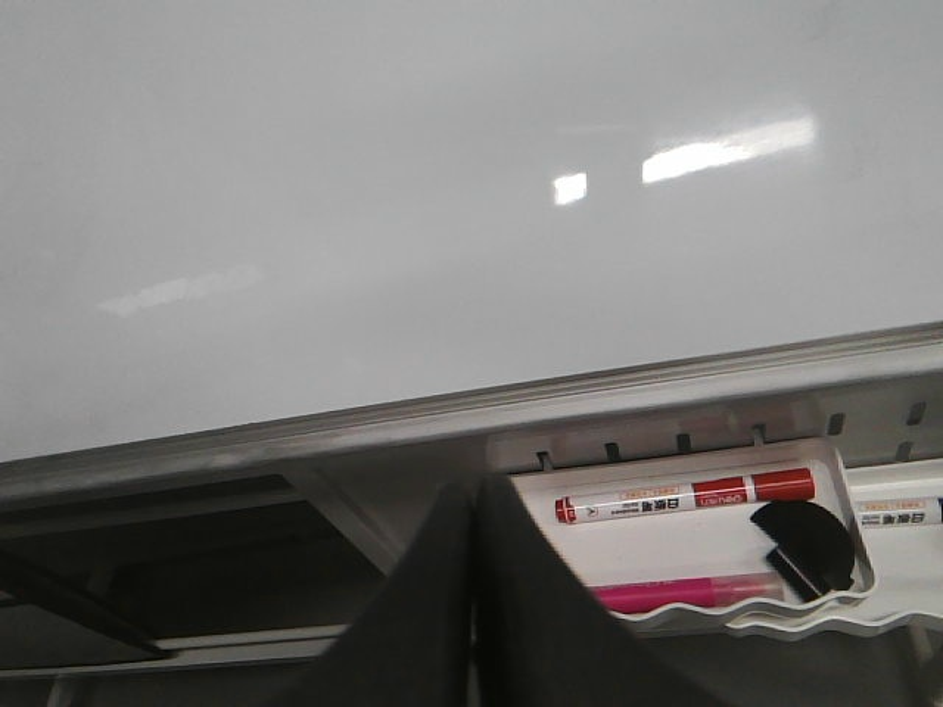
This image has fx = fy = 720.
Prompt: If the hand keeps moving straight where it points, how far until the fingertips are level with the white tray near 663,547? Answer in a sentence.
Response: The approach depth from the fingertips to the white tray near 663,547 is about 9.7 in.

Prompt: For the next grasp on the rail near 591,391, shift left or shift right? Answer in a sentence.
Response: To reach the rail near 591,391, the hand has to go right.

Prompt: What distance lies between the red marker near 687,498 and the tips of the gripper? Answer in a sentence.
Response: The straight-line distance between the gripper tips and the red marker near 687,498 is 13.2 in.

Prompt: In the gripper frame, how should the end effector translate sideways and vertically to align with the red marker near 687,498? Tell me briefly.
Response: The gripper should go 4.9 in right and 6.5 in down.

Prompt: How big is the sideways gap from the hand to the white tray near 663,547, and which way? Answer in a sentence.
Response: To line the gripper up with the white tray near 663,547, it needs to move 4.3 in right.

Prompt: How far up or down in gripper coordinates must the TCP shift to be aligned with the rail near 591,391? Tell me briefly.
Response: You'd move 2.1 in down.

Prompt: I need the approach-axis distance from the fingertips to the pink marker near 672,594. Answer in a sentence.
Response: Looking down the gripper's axis, the fingertips are behind the pink marker near 672,594 by 8.9 in.

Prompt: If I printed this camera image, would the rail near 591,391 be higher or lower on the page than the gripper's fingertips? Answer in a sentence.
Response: The rail near 591,391 is higher in the camera image.

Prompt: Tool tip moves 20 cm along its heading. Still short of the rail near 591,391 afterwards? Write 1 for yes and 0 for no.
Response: 0

